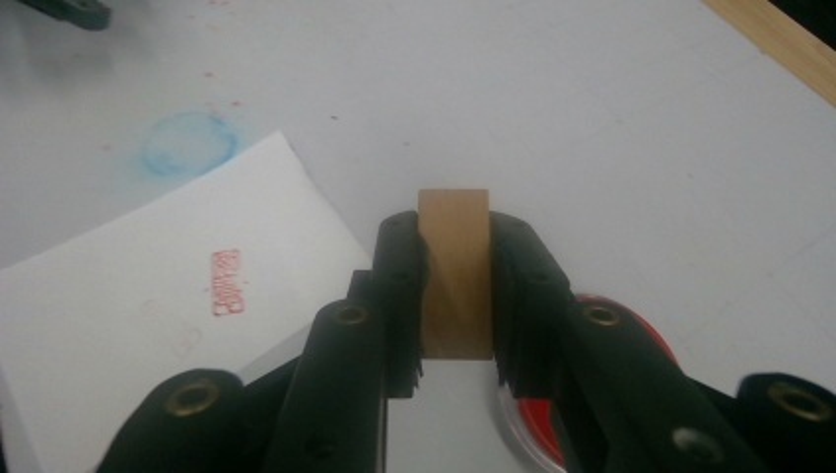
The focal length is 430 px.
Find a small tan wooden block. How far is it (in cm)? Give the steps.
Position in the image: (454, 219)
Opposite edges: (453, 191), (457, 356)
Apparent size = sqrt((457 - 453)^2 + (356 - 191)^2) = 165 px
True size ≈ 3.8 cm
Depth = focal length * true size / apparent size = 430 * 3.8 / 165 = 9.9 cm
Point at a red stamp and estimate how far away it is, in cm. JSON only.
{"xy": [227, 294], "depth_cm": 19.5}
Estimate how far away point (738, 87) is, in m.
0.295
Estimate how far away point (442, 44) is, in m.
0.287
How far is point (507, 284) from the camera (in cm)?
8.4
